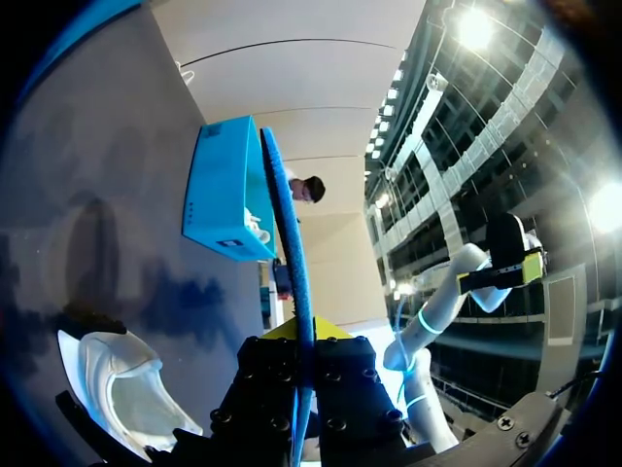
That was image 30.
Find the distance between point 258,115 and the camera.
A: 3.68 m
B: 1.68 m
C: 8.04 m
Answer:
B
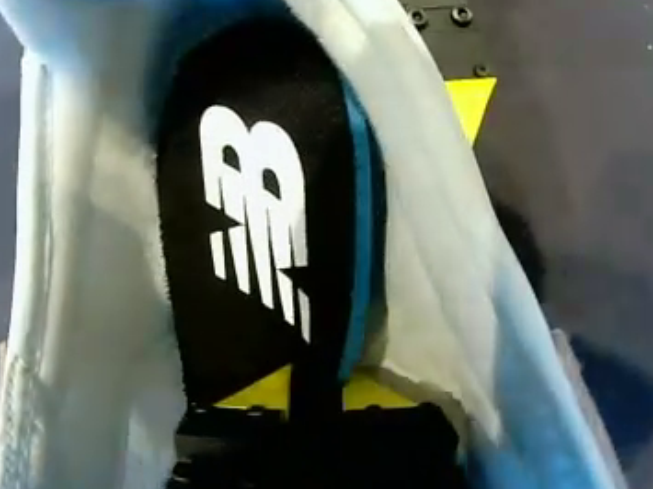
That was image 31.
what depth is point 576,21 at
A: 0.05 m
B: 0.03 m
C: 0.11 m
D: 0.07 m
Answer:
C
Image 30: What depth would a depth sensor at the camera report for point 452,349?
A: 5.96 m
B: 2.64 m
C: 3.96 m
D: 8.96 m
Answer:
C
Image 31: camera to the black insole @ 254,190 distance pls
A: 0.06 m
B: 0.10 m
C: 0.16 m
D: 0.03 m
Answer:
B
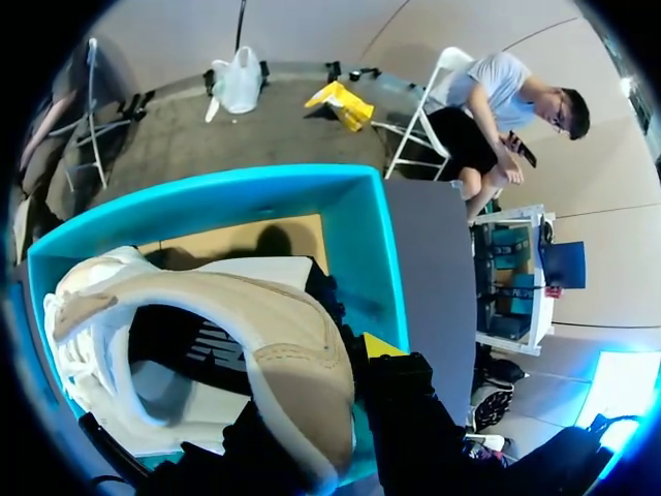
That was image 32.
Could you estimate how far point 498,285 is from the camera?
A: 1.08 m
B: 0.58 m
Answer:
A
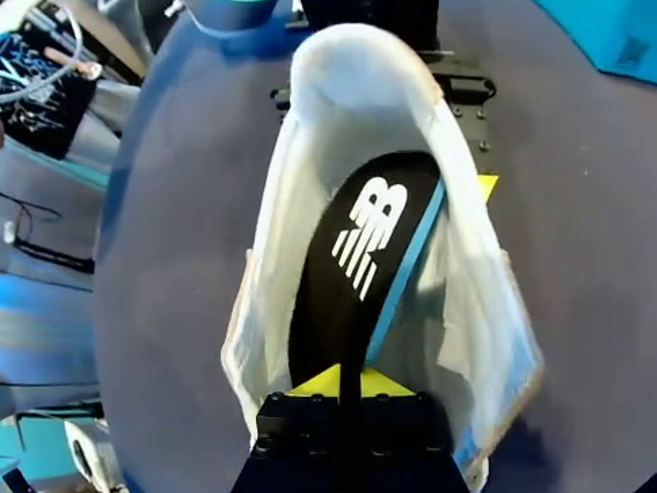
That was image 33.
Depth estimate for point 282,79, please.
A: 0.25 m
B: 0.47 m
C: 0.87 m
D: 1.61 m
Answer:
A
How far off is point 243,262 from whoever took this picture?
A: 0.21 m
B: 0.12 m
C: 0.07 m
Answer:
A
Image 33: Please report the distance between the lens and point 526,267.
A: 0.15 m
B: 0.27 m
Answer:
A
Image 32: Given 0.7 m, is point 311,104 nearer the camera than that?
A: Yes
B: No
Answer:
B
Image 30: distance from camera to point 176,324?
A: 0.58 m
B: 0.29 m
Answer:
B
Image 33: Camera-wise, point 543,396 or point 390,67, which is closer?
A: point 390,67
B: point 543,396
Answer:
A
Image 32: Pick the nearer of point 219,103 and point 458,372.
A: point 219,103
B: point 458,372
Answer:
B
